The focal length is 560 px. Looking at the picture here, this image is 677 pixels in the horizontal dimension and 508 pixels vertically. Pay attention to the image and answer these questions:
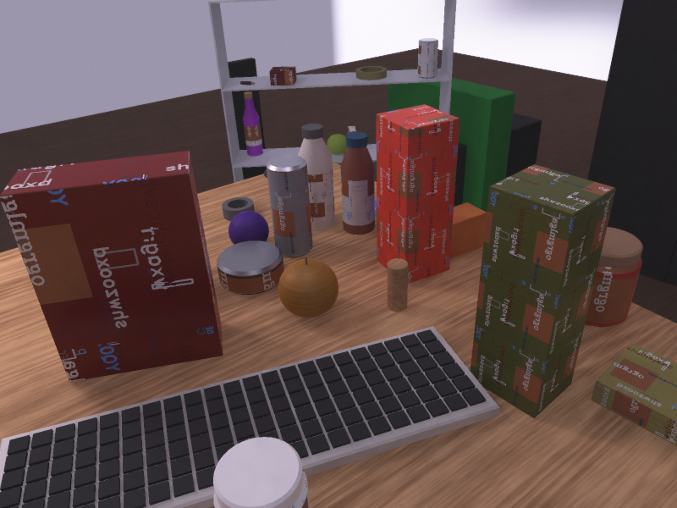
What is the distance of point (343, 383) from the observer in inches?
21.45

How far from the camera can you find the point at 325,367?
0.565 m

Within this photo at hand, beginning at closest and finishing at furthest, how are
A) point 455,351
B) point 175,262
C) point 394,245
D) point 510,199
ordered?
point 510,199 < point 175,262 < point 455,351 < point 394,245

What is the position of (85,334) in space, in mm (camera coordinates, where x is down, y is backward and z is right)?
(81, -563, -252)

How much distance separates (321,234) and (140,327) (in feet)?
1.102

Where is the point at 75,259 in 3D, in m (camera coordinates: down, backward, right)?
(0.005, -0.521, -0.243)

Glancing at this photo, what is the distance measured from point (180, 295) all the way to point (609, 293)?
1.467 feet

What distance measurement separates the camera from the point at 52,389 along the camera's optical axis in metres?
0.579

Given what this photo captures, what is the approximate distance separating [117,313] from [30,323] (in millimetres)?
196

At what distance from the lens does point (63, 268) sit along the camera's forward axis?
0.523 m

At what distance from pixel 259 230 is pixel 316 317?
0.175 metres

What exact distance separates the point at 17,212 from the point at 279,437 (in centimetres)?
30.0

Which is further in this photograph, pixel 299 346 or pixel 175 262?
pixel 299 346

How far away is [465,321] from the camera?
2.126 feet

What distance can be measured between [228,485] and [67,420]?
265 millimetres

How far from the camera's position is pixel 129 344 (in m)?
0.579

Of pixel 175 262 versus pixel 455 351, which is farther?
pixel 455 351

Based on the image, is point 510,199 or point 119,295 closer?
point 510,199

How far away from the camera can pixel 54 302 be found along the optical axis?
0.538 metres

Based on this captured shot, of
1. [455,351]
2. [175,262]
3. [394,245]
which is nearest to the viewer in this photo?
[175,262]

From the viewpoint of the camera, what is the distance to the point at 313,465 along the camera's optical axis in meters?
0.470

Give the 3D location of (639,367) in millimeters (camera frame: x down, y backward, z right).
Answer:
(108, -534, 285)

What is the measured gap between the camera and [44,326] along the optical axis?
2.205 feet
